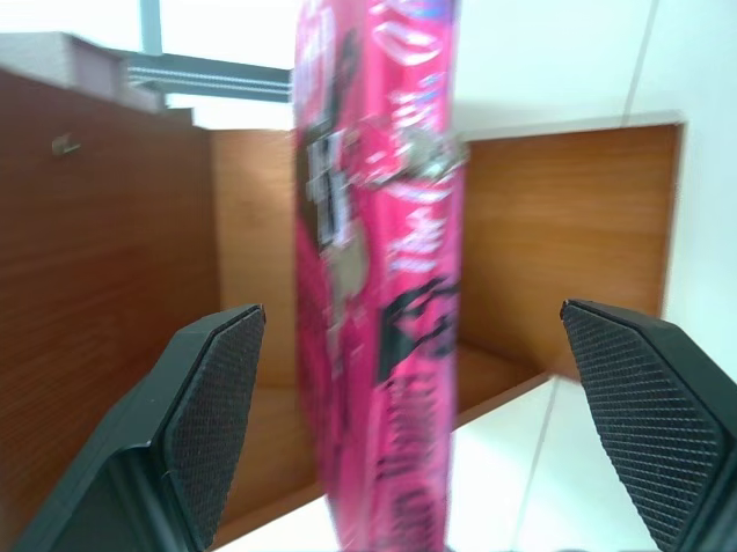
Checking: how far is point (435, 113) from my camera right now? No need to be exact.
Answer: around 114 millimetres
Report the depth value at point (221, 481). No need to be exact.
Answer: around 76 millimetres
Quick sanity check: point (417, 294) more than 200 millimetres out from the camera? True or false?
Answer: false
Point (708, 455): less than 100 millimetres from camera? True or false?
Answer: true
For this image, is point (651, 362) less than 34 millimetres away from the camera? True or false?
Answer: false
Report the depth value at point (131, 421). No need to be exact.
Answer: around 62 millimetres
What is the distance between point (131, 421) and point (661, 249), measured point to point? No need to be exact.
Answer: around 274 millimetres
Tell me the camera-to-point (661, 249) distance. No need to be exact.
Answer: around 251 millimetres
